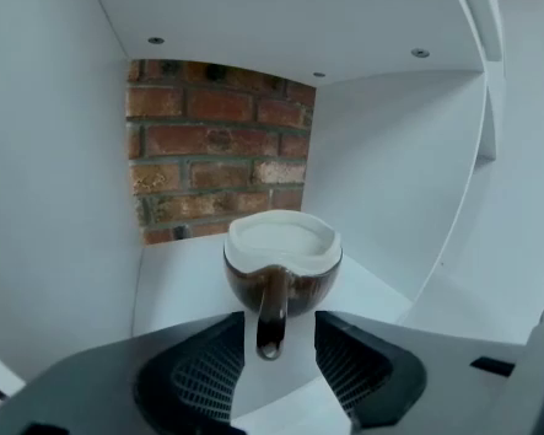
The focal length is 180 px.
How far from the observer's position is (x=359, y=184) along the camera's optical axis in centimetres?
21.4

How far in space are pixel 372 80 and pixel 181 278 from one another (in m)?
0.31

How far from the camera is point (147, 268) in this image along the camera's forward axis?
0.643ft

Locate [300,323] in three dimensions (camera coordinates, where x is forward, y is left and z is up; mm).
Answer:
(147, -24, -93)

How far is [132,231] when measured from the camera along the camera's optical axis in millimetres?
193

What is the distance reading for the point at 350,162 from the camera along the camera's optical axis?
22.0 cm

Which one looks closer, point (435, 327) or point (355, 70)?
point (355, 70)

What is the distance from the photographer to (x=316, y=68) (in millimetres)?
179

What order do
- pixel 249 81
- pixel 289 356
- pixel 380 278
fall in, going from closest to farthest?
pixel 289 356 < pixel 380 278 < pixel 249 81

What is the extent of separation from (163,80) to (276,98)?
19.9 centimetres

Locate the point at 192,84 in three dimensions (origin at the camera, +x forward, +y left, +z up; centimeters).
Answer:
(25.3, 13.0, 21.3)

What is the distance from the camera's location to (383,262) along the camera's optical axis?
191mm

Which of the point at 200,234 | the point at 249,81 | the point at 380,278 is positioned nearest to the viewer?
the point at 380,278

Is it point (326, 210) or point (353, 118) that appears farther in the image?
point (326, 210)

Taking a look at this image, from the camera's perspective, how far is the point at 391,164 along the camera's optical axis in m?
0.17

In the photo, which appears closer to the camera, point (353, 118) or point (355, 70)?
point (355, 70)

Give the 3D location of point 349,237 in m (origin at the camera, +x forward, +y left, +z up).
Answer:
(0.237, -0.105, -0.027)

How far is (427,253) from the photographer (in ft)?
0.47

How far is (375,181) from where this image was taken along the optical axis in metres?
0.19

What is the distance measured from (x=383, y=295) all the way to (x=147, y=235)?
1.265ft

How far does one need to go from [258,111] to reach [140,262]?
1.010 feet

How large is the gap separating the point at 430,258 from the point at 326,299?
4.46 inches

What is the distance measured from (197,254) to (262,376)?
167mm
